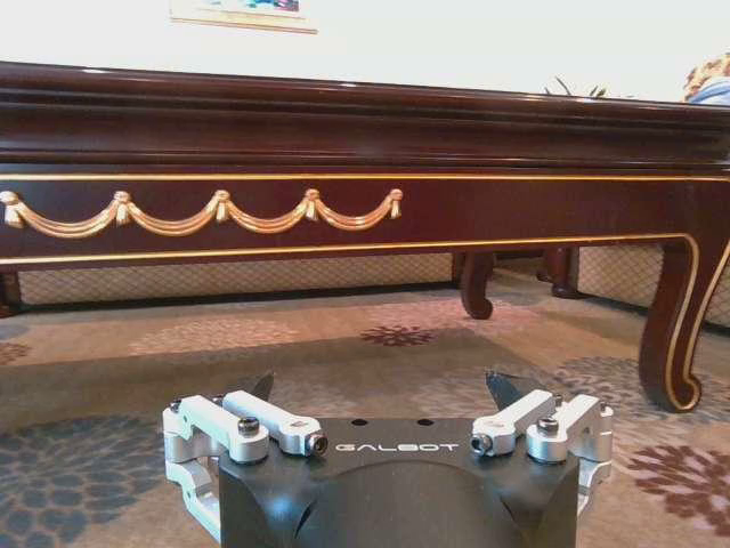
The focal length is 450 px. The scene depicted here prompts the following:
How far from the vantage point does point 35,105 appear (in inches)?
18.50

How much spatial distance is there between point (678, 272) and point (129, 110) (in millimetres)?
885

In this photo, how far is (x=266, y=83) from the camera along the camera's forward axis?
518mm

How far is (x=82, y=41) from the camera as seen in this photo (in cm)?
223.0

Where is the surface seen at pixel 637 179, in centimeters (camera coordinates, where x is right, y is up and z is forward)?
(43.7, 15.5, 69.7)

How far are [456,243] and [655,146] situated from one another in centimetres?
36.6

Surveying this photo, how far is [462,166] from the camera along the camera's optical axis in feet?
2.04

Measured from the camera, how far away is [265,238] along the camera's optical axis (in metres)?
0.57

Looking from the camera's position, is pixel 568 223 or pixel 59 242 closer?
pixel 59 242

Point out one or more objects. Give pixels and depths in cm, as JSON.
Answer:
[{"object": "table", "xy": [343, 137], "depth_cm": 57.2}]

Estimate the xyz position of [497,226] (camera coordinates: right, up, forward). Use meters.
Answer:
(0.202, 0.075, 0.654)

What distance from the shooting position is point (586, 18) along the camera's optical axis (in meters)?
2.91

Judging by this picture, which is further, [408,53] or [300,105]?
[408,53]

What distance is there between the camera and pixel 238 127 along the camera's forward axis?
0.54m

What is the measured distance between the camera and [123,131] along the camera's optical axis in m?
0.51

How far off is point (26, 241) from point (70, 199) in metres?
0.07

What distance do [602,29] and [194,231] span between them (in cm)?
341.4

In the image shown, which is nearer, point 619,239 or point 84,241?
point 84,241
